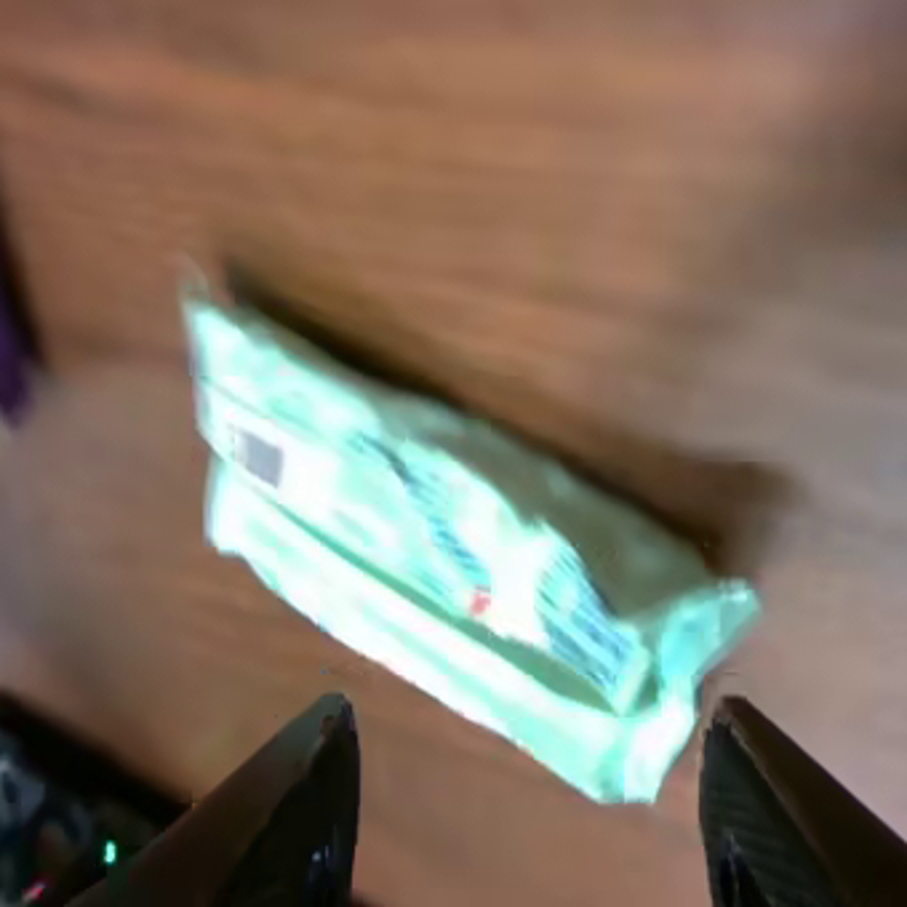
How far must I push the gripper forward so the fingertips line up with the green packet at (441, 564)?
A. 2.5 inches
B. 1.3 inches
A
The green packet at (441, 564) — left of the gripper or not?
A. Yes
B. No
A
